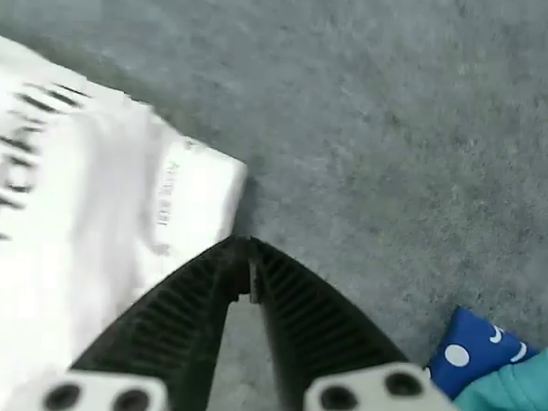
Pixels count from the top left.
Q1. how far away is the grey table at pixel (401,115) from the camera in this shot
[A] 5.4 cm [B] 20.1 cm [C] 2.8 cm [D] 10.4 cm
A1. B

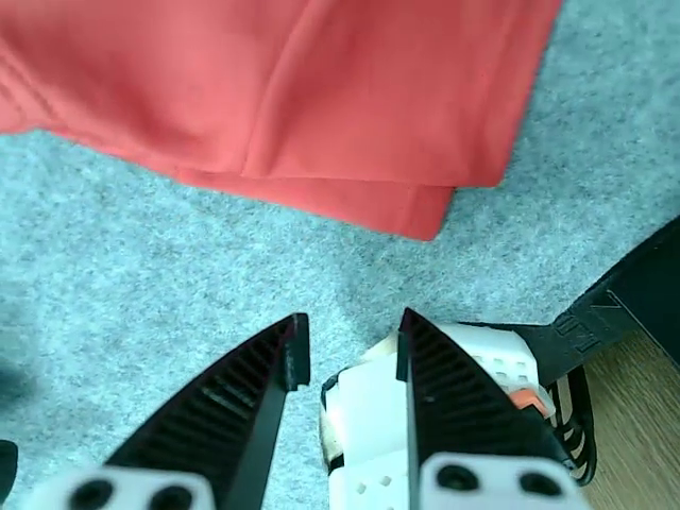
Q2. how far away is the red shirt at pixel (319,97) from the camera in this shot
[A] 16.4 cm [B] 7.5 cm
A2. A

